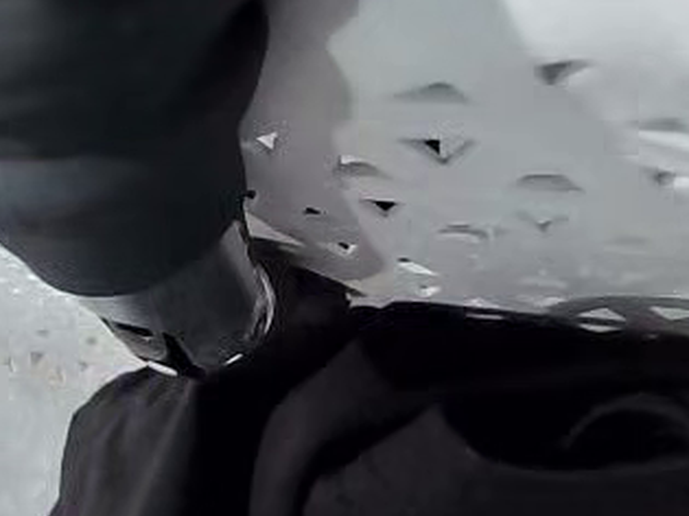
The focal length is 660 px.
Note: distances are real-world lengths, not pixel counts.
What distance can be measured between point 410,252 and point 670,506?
50mm

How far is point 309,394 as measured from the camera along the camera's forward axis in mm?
107

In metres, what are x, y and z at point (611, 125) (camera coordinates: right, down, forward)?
(0.027, -0.013, 0.066)

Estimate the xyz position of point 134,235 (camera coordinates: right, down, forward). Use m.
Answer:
(-0.023, -0.003, 0.071)

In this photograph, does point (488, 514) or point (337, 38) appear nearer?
point (337, 38)

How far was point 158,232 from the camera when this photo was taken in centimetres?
7.2

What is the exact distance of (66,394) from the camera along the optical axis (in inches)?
8.45

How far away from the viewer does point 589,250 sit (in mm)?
86

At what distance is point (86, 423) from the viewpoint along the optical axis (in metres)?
0.132

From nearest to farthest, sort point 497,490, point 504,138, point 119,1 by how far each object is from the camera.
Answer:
1. point 119,1
2. point 504,138
3. point 497,490

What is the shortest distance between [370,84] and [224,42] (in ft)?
0.053

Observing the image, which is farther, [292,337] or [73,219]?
[292,337]

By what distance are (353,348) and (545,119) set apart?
55 millimetres

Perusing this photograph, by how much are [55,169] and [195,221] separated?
17 millimetres

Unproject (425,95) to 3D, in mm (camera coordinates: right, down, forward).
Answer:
(8, -17, 68)

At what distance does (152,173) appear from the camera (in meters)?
0.065

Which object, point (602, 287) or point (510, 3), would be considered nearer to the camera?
point (510, 3)

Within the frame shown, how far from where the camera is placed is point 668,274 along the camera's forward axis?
0.088 m

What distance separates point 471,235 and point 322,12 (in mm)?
38

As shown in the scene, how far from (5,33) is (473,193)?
53 mm

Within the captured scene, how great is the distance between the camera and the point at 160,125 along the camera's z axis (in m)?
0.061

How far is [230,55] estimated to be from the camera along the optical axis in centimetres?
6.2

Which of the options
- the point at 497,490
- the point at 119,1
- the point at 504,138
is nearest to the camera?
the point at 119,1
